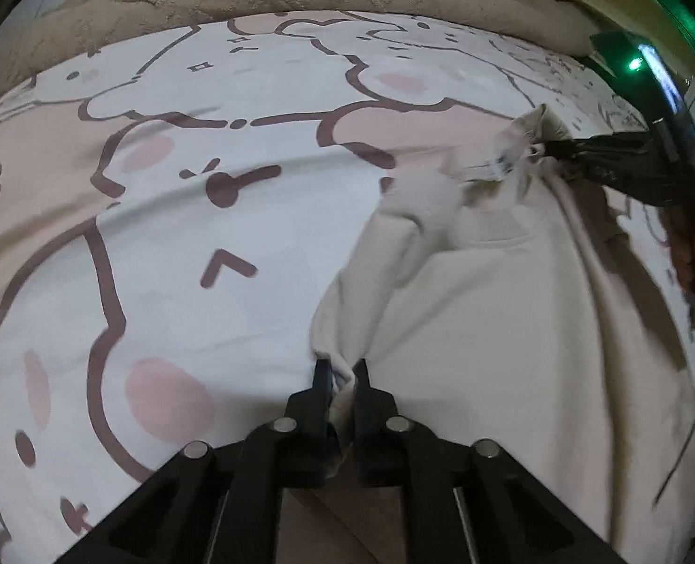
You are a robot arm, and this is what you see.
The beige T-shirt at (505, 330) has a depth from the camera of 5.4 inches.
The spot at (308, 346) lies at roughly 5.2 inches from the camera.
The z-distance from the camera to the spot at (163, 149) is 7.0 inches.
Seen from the camera, of the spot at (138, 379) and the spot at (496, 124) the further one is the spot at (496, 124).
The vector from the beige T-shirt at (505, 330) to the spot at (167, 358) has a length of 7.0 inches.
The distance between the lens and the spot at (145, 348) is 4.8 inches.
Out of the spot at (167, 358) and the spot at (135, 173), closest to the camera is the spot at (167, 358).
